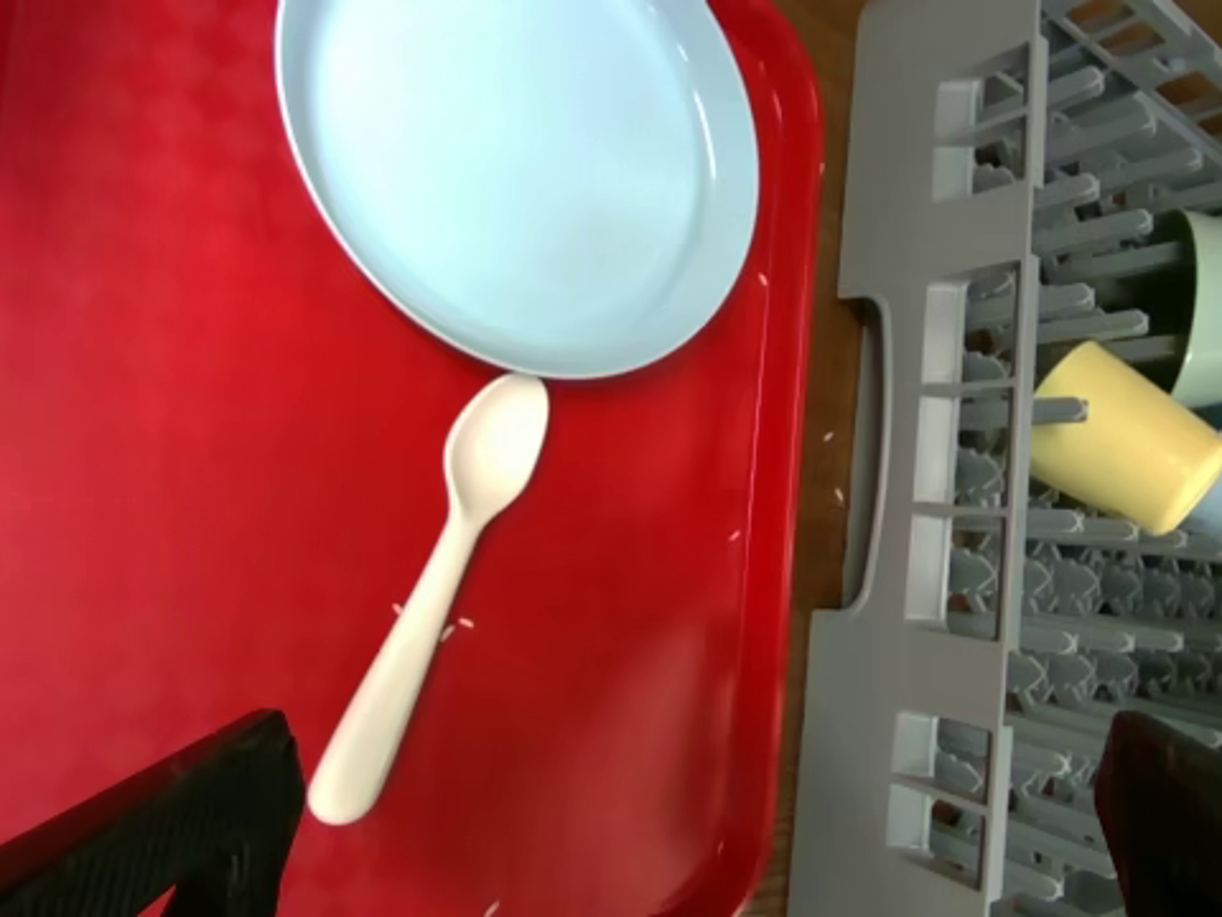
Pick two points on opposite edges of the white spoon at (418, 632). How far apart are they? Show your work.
Real size ≈ 15.8 cm
Edge pixels: (342, 824), (521, 377)
Apparent size = √((521 - 342)² + (824 - 377)²) = 482 px
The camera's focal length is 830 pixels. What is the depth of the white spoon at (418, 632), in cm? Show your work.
Depth = focal length · real size / apparent size = 830 · 15.8 / 482 = 27.2 cm
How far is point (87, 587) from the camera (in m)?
0.23
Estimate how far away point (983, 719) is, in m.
0.32
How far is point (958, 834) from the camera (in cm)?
33.3
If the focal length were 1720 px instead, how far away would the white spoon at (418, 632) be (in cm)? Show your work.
Depth = focal length · real size / apparent size = 1720 · 15.8 / 482 = 56.4 cm
